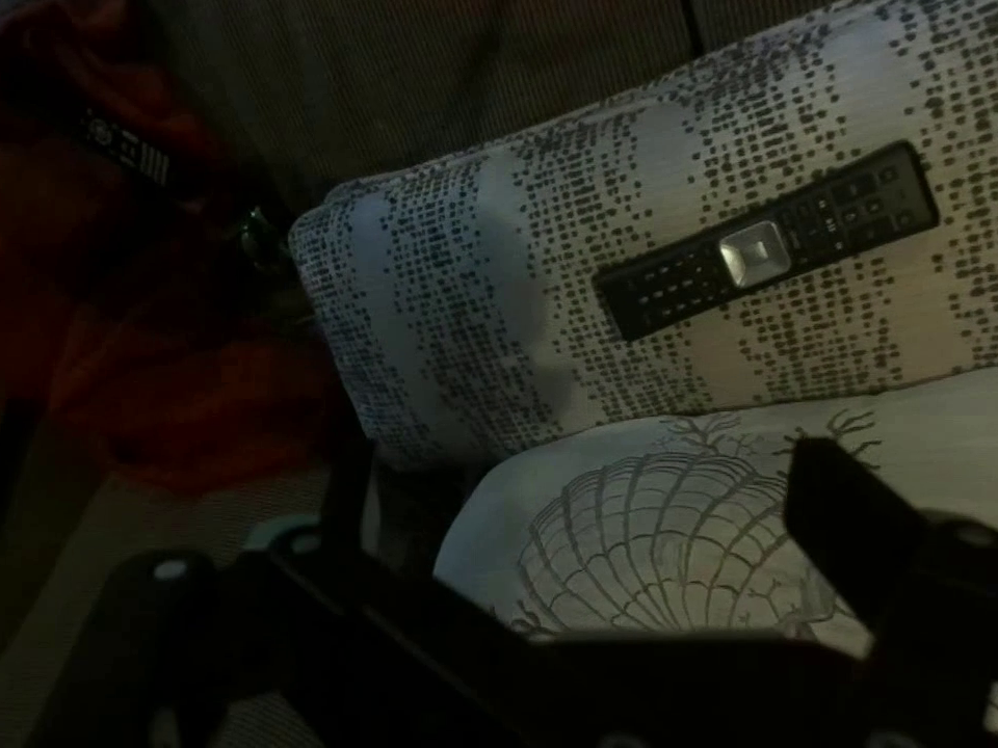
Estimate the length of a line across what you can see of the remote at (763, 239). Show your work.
True size ≈ 4.5 cm
Edges: (753, 211), (779, 280)
Size in the image = √((779 - 753)² + (280 - 211)²) = 74 px
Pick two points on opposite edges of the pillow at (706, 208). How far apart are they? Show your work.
True size ≈ 23.4 cm
Edges: (683, 69), (740, 407)
Size in the image = √((740 - 683)² + (407 - 69)²) = 343 px
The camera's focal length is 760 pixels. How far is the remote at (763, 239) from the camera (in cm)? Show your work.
Depth = focal length · true size / size in the image = 760 · 4.5 / 74 = 46.2 cm
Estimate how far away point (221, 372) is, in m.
0.822
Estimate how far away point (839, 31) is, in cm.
44.3
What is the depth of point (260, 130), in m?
0.787
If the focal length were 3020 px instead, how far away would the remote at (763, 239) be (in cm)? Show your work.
Depth = focal length · true size / size in the image = 3020 · 4.5 / 74 = 183.6 cm
